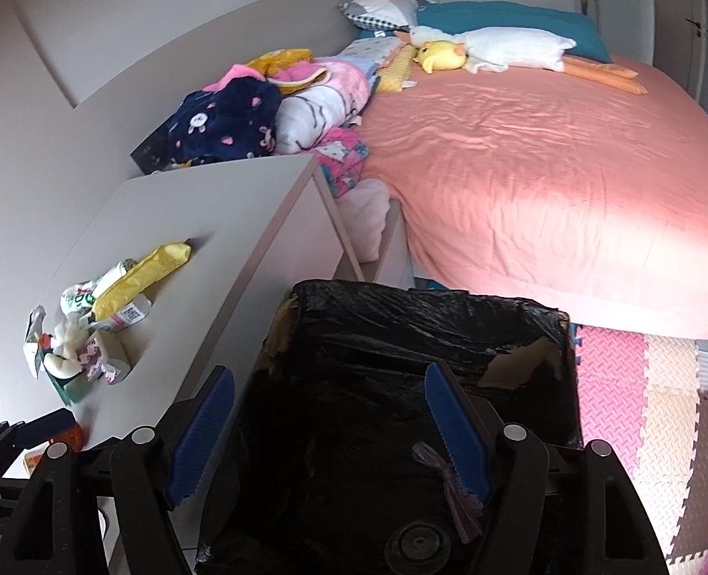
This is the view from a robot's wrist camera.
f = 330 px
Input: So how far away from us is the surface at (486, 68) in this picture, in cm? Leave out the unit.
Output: 102.1
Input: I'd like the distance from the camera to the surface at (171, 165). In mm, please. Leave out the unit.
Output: 643
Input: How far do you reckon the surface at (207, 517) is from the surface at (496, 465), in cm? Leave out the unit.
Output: 30.8
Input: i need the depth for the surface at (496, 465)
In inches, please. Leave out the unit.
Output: 2.6
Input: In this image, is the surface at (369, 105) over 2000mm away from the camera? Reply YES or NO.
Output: NO
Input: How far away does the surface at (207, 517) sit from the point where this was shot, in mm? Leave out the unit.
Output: 238
